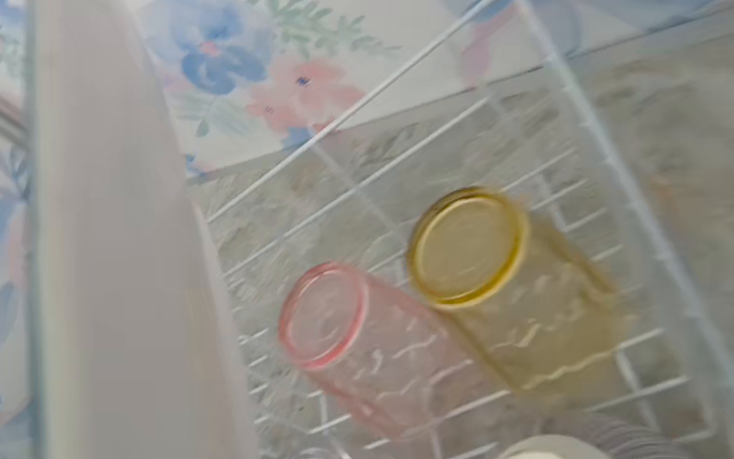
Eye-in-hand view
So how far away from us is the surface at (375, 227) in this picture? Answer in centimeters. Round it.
56 cm
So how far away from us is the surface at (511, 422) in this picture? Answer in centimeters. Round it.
41 cm
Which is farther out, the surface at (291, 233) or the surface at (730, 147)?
the surface at (291, 233)
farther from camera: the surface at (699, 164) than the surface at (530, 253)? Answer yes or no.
yes
